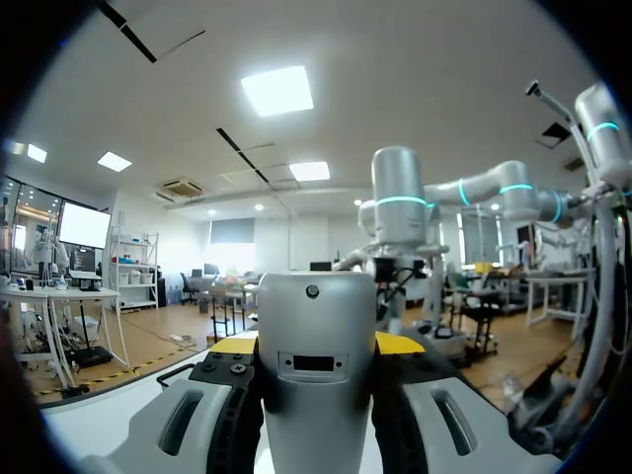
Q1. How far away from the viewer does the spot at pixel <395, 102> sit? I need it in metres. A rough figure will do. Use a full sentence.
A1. The spot at pixel <395, 102> appears at a camera distance of 1.71 metres.

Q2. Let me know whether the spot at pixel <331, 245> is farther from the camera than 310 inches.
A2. no

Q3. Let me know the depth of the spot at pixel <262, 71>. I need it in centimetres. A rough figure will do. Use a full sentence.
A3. The camera sees the spot at pixel <262, 71> at a depth of 131 centimetres.

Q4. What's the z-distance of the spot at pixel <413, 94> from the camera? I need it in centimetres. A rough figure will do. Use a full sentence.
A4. From the viewpoint of this photo, the spot at pixel <413, 94> is 155 centimetres away.

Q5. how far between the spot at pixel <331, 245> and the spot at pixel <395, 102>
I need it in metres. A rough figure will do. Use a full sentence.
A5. Between the spot at pixel <331, 245> and the spot at pixel <395, 102>, the distance is 3.68 metres.

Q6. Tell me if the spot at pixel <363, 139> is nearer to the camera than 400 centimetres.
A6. yes

